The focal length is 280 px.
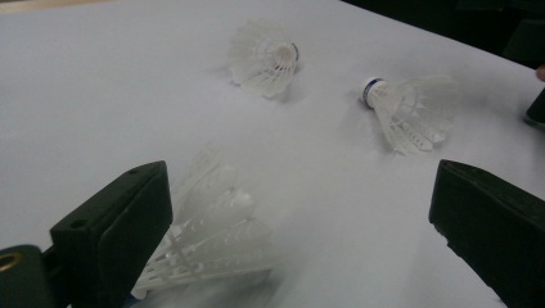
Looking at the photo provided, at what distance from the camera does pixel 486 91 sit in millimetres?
318

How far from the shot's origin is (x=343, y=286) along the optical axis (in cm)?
14.1

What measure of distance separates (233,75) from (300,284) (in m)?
0.19

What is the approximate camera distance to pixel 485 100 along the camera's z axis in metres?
0.30

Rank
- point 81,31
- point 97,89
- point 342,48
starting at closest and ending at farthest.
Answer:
point 97,89, point 81,31, point 342,48

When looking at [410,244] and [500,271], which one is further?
[410,244]

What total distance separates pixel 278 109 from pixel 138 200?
183mm

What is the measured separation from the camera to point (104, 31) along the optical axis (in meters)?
0.30

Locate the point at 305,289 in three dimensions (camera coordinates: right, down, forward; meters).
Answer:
(0.016, 0.067, 0.138)

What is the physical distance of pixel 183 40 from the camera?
31.1 centimetres

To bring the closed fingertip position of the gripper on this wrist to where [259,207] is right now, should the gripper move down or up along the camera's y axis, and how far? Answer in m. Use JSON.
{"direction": "down", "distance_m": 0.024}

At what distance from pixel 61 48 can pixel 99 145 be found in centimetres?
14.9

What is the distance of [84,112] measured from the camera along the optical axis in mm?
206

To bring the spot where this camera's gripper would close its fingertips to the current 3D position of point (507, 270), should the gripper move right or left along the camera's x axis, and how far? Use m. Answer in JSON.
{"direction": "right", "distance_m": 0.044}

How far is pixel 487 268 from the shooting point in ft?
0.23

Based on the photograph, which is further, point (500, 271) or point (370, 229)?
point (370, 229)

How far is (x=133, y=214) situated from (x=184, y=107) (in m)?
0.17

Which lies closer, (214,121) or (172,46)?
(214,121)

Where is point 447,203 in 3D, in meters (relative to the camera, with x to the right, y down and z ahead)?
(0.051, 0.014, 0.081)

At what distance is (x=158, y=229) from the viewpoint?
0.08m

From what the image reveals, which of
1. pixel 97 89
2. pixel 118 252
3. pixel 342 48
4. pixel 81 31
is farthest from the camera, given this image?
pixel 342 48

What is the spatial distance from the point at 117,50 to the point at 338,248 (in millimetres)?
273

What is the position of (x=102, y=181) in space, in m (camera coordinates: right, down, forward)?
(-0.102, 0.016, 0.166)

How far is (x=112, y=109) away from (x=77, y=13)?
19.4 cm

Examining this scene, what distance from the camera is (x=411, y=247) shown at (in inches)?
6.36

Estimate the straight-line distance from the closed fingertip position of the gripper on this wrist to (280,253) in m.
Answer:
0.06

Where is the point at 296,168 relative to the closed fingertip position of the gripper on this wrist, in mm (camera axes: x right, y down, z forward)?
(7, 3, 81)
